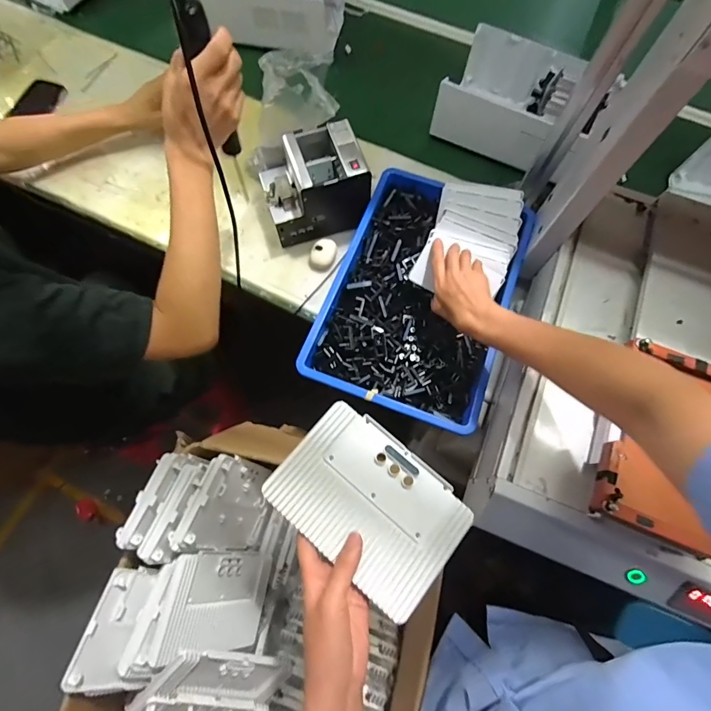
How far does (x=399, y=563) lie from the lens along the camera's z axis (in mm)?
393

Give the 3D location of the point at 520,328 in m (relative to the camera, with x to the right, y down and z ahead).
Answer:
(0.199, -0.032, 0.473)

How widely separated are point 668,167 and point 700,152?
0.050m

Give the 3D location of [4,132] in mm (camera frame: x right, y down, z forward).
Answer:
(-621, -395, 693)

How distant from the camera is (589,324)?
22.27 inches

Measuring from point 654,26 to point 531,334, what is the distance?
0.396m

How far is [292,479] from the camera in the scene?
16.27 inches

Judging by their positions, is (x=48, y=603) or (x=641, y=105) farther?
(x=48, y=603)

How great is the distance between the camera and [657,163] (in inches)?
31.18

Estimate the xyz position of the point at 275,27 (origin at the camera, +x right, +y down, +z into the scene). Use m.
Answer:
(-0.177, -0.728, 0.868)

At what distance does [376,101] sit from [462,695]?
125.8 centimetres

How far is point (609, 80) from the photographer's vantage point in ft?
1.754

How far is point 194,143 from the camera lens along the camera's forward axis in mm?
519

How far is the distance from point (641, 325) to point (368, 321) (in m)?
0.389

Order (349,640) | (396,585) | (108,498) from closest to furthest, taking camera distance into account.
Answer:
(349,640) < (396,585) < (108,498)

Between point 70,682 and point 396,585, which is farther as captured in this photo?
point 70,682

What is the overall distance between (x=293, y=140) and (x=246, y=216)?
18.4 cm

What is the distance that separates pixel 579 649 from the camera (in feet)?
1.331

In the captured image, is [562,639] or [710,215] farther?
[710,215]

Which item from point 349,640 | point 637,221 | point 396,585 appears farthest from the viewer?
point 637,221

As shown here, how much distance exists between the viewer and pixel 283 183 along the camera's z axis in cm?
69.3

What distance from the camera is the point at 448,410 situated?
63.2 cm

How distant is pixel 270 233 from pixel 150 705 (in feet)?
2.450
